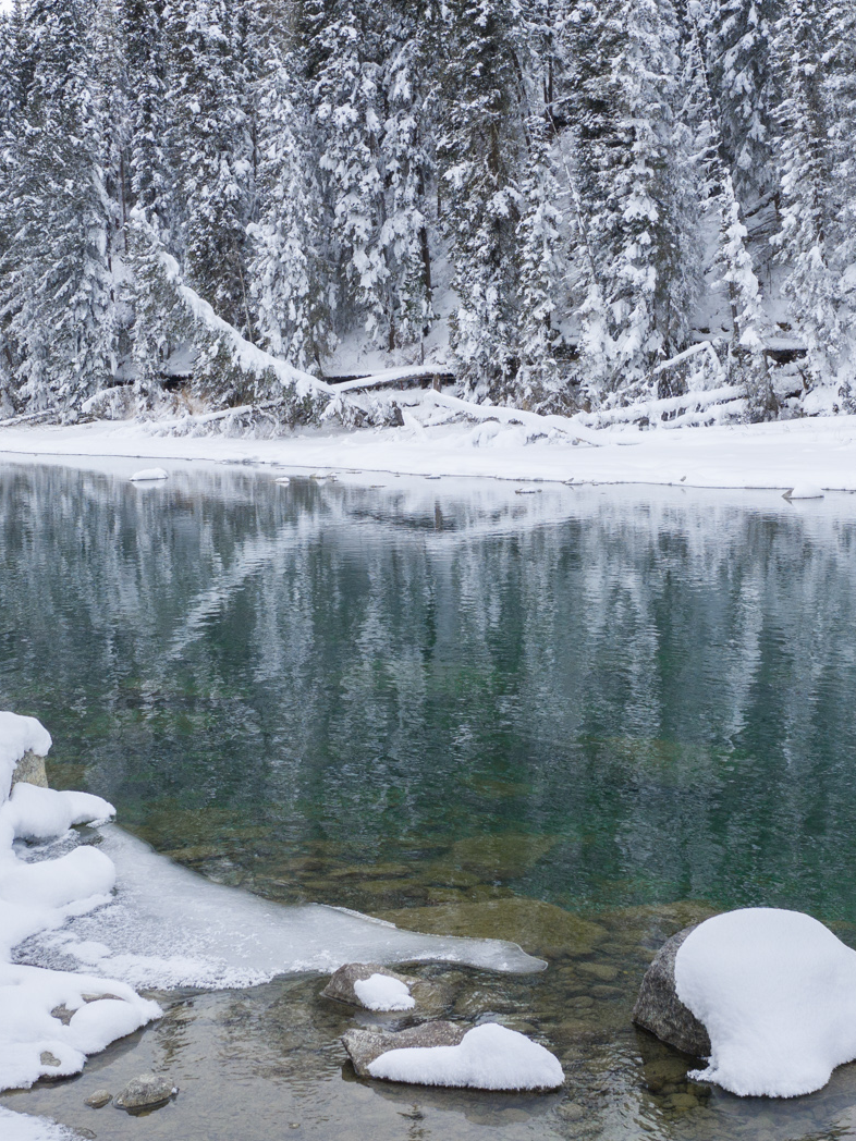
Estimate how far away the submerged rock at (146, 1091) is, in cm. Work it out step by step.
Endpoints: (119, 1107), (171, 1081)
Physical size ≈ 25.1 cm
Size in the image = √((171 − 119)² + (1107 − 1081)²) = 58 px
Focal length ≈ 1190 px
Distance from the camera = focal length × physical size / size in the image = 1190 × 25.1 / 58 = 515.0 cm
